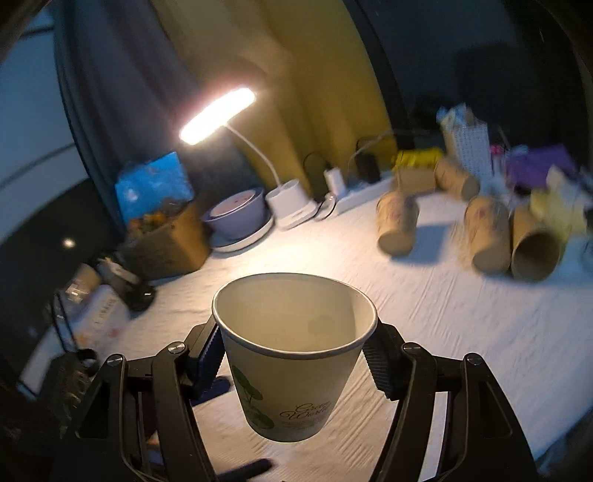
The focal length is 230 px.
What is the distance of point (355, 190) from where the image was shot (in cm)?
50.1

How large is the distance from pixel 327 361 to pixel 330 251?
329mm

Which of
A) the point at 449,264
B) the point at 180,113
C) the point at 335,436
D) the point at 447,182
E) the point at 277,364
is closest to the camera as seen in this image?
the point at 277,364

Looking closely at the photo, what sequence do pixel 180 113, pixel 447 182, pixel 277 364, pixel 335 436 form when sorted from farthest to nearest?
pixel 180 113 → pixel 447 182 → pixel 335 436 → pixel 277 364

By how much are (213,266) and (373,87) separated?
1.812 feet

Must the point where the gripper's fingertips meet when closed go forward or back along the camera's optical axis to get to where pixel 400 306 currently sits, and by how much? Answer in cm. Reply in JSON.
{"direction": "forward", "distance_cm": 11.5}

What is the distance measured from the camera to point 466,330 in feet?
0.579

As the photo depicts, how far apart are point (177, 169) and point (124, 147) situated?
224 millimetres

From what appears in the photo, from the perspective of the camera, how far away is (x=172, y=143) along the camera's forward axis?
1.725ft

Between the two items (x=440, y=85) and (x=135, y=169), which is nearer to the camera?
(x=440, y=85)

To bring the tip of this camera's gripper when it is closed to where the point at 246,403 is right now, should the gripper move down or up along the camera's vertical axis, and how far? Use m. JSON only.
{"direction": "down", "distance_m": 0.044}

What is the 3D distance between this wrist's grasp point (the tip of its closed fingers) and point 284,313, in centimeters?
0.8

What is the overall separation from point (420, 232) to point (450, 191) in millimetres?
127

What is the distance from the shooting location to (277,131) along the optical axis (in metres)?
0.483

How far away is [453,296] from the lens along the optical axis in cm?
21.7

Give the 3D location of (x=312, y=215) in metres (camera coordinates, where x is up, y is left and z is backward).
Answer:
(0.063, -0.042, -0.527)

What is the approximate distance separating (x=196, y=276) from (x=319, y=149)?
1.378 ft

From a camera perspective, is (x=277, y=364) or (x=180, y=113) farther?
(x=180, y=113)

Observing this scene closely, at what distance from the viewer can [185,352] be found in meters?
0.076

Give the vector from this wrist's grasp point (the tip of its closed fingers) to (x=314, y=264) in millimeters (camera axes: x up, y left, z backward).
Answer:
(0, -33, -254)

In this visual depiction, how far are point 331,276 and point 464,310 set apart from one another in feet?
0.654

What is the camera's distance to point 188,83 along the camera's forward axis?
1.297 ft

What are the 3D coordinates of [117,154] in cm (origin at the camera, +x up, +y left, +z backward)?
(27.9, 55.7, -52.1)

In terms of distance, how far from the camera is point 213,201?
623 mm

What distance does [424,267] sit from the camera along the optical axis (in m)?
0.274

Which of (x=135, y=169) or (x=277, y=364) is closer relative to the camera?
(x=277, y=364)

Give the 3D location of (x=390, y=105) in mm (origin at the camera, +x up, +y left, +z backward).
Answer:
(342, -239, -457)
